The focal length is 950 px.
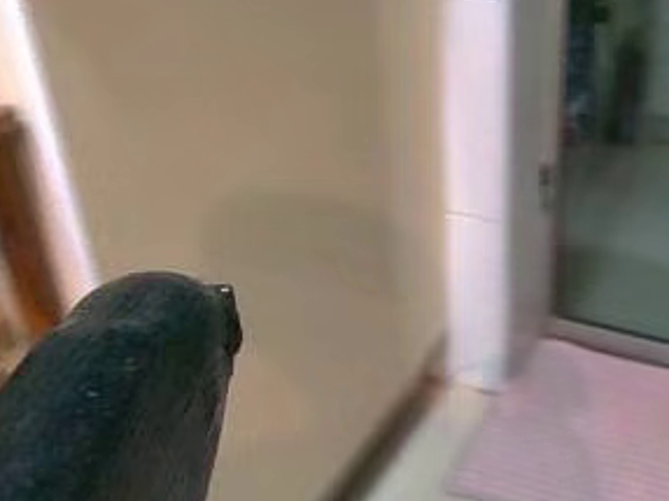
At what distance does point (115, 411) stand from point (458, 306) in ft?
4.008

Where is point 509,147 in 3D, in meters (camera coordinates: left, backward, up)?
(-0.212, -1.136, 0.125)

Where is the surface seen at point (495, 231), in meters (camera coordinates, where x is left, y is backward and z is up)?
(-0.206, -1.202, 0.024)

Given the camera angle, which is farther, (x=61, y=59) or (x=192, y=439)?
(x=61, y=59)

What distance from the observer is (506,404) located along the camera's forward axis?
4.443 ft

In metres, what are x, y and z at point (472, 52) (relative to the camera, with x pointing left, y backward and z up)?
(-0.159, -1.090, 0.231)

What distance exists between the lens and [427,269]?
120.3cm

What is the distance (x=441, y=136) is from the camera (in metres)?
1.144

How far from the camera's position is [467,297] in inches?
49.93

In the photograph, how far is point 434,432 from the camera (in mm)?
1320

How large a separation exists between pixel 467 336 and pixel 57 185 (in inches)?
28.64

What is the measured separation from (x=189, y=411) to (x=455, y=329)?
122.7cm

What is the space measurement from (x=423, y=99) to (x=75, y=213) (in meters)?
0.489

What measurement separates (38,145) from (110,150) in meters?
0.049

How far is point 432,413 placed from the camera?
1353 millimetres

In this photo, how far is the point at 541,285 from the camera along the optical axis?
1357mm

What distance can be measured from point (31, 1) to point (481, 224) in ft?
2.305

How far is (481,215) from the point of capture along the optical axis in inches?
47.18

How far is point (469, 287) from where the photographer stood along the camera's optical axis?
126.1cm
